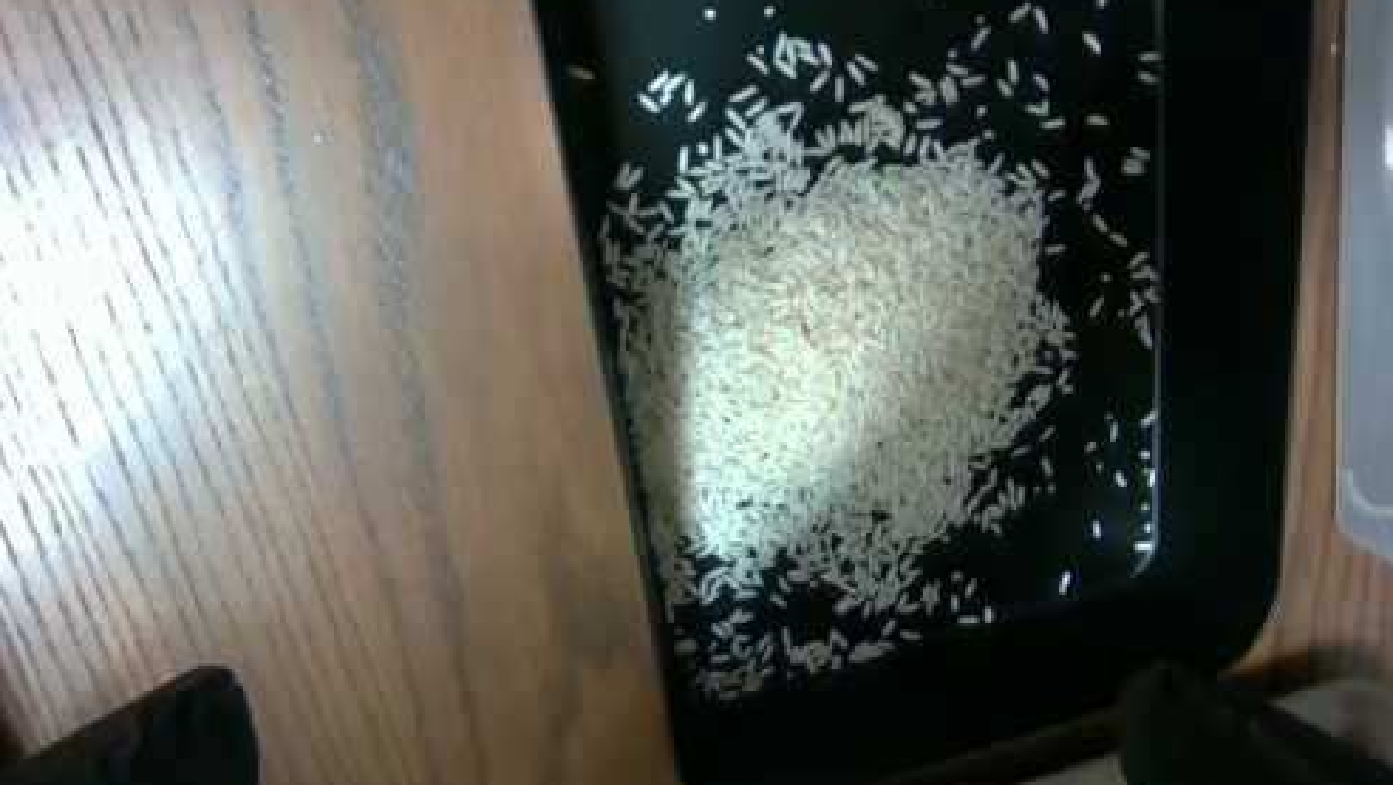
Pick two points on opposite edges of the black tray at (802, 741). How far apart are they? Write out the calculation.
Real size ≈ 19.1 cm
Opposite edges: (601, 344), (1289, 344)
Apparent size = 1289 - 601 = 688 px
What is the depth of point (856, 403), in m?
0.27
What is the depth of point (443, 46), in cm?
21.8
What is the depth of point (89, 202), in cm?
21.0
